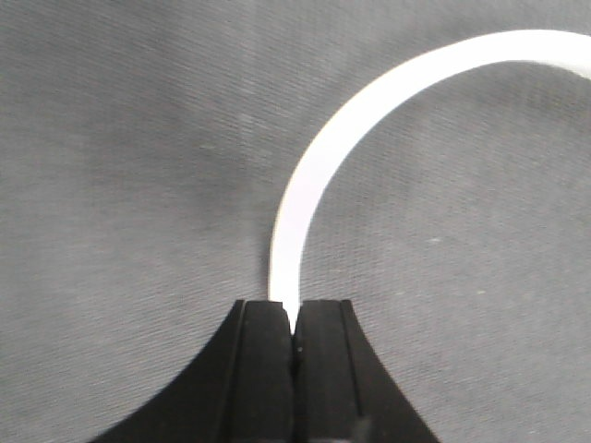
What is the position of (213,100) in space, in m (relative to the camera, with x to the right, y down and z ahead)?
(-0.025, -0.035, 0.158)

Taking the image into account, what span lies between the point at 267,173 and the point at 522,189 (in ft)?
0.31

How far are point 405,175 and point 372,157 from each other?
0.046 ft

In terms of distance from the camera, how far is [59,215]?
0.539 ft

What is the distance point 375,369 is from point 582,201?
13.1 cm

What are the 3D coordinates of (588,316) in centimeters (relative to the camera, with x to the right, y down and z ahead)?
(11.8, 4.5, 17.9)

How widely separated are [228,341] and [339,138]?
8.9 centimetres

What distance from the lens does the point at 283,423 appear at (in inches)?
2.77

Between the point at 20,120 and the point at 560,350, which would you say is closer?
the point at 20,120

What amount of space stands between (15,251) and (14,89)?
58 mm

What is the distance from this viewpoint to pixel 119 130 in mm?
159

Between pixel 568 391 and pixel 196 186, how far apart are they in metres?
0.17

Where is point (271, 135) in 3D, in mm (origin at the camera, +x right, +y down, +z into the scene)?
(-5, -23, 161)

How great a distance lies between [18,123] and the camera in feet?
0.52

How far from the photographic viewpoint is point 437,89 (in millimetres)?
159

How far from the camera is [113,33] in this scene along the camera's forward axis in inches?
6.02

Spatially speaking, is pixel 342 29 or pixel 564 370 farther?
pixel 564 370

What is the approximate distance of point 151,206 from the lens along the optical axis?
16.5cm

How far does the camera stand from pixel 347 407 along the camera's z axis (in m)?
0.07

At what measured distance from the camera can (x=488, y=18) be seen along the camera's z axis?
0.15 m

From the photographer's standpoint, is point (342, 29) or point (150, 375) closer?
point (342, 29)
